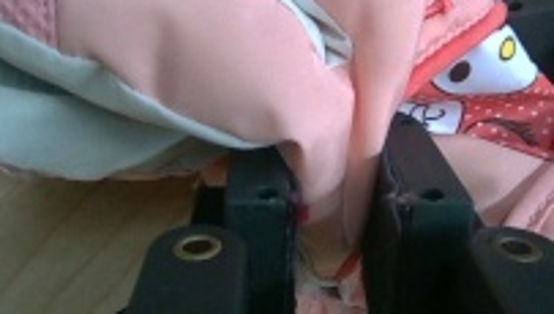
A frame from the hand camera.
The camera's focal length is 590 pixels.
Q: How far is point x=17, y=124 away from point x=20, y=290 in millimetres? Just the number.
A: 48
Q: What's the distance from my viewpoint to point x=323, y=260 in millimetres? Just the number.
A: 97
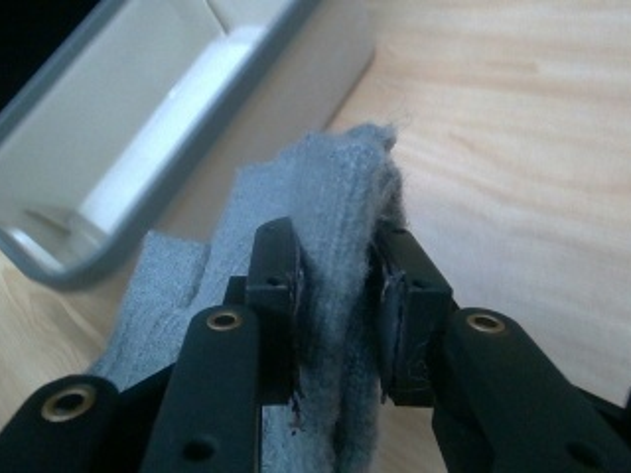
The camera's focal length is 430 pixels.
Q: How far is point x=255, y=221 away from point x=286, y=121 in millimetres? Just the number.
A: 115
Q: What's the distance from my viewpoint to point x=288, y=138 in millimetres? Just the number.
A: 258
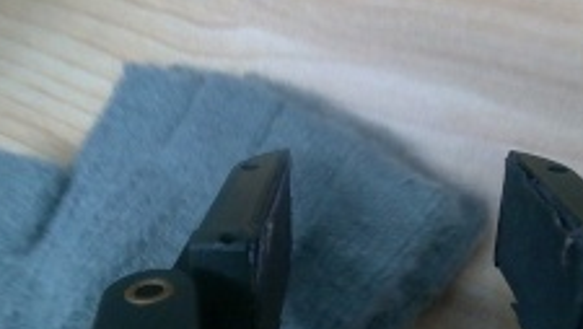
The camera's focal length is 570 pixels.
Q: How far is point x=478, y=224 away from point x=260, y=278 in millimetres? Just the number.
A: 52
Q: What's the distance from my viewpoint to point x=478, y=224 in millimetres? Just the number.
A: 107
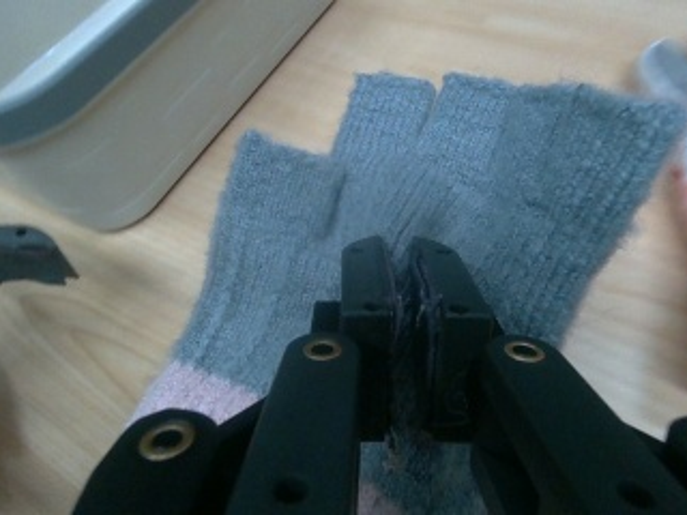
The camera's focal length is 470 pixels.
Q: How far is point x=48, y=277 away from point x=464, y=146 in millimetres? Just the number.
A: 145
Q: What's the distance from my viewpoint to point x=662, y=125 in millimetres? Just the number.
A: 90
